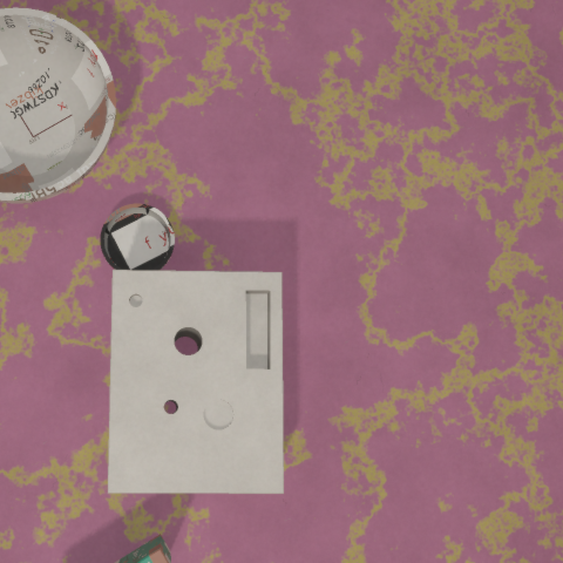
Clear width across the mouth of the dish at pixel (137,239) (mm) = 46
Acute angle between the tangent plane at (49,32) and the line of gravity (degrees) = 13
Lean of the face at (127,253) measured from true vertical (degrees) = 90
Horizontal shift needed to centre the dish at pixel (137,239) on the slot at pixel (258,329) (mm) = 103
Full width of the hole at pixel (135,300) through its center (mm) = 8
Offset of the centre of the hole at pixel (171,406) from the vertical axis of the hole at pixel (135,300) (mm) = 70
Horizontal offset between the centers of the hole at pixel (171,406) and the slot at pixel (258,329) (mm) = 73
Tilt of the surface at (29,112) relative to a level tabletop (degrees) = 0
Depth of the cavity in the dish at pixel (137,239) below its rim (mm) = 13
